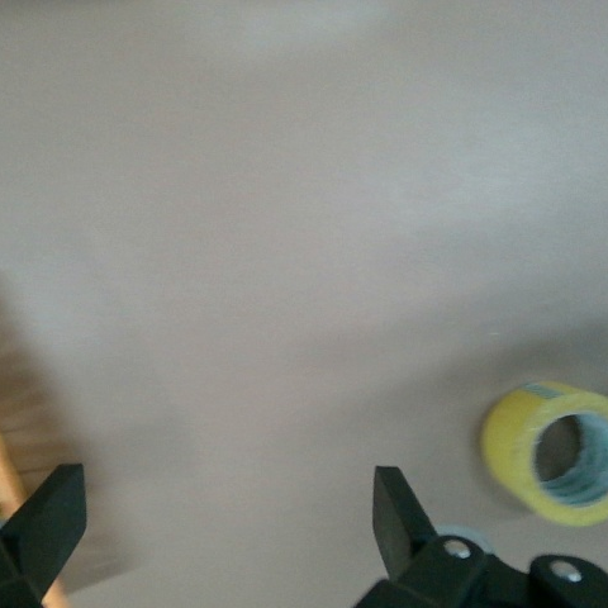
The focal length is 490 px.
- the tape located at x=601, y=484 side relative to gripper (left/right): right
- remaining stroke from the fingertips to the tape located at x=601, y=484: 23.1 cm
